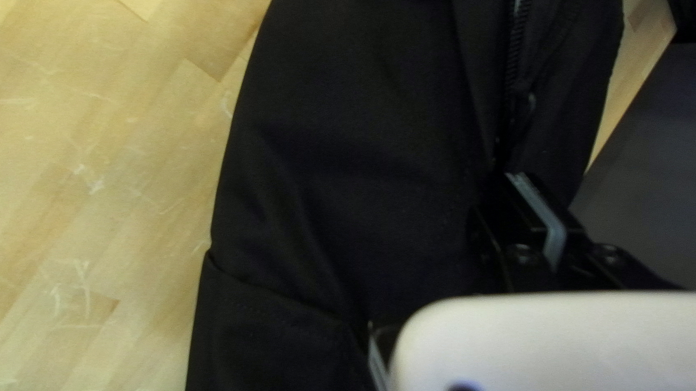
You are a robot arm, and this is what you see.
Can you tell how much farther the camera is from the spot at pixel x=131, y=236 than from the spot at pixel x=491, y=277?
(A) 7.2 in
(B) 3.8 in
A
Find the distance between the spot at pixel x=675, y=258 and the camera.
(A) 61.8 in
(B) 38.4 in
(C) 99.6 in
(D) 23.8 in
D
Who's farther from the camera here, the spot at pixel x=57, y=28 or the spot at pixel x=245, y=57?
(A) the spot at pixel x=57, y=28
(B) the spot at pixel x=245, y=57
B
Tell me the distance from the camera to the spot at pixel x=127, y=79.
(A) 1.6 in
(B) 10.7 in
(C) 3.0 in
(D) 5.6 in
B
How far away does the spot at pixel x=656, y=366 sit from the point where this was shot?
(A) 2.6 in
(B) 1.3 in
A
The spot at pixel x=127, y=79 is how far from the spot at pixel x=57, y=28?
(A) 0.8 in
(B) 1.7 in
B
